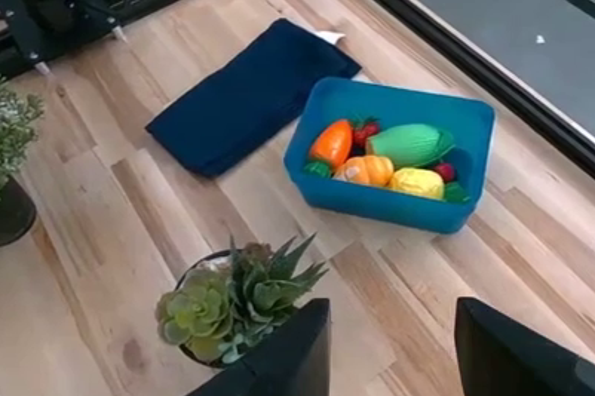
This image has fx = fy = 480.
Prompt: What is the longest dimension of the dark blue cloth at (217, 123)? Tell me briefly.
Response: Somewhere around 23.1 centimetres.

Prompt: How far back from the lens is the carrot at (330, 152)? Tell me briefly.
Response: Approximately 49.5 centimetres.

